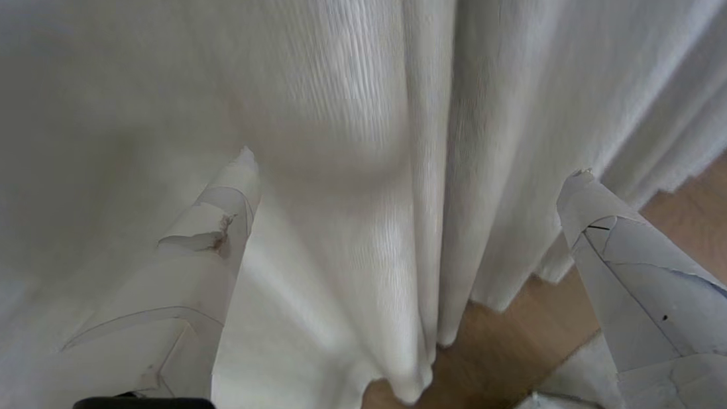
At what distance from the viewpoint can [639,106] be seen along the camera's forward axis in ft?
1.322

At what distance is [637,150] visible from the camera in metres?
0.587

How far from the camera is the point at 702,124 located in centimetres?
64.5

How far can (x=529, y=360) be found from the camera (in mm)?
1237

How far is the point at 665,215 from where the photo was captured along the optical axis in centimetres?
140.6

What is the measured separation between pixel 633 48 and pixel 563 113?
9.6cm

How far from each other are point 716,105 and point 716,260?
99.9cm

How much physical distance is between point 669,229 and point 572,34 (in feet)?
4.404

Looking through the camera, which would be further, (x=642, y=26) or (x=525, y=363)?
(x=525, y=363)

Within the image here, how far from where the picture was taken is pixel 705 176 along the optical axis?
4.749 feet

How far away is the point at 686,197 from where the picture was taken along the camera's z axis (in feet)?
4.673

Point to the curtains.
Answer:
[358,103]

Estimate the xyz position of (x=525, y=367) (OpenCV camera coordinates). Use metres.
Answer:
(0.475, 0.478, 1.230)

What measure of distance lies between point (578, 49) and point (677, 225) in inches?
52.93

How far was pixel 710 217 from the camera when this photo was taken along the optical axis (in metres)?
1.391

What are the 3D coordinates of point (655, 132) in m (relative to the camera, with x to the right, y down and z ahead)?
(0.387, -0.096, 0.558)
